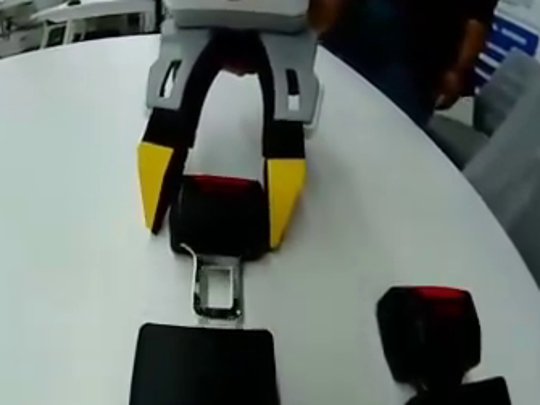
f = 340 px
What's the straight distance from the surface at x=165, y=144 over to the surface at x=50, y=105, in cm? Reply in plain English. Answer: Roughly 24.9 cm.
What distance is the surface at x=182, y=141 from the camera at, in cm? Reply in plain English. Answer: It's 18.7 cm away.
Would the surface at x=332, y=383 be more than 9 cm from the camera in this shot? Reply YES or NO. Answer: YES
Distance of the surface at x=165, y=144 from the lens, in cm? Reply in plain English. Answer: Roughly 18.0 cm from the viewpoint.
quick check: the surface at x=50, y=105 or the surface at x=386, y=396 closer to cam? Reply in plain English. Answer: The surface at x=386, y=396, I think.
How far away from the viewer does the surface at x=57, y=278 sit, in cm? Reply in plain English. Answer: Maybe 15.4 cm.
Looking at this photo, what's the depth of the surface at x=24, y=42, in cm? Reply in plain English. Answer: It's roughly 294.9 cm from the lens.
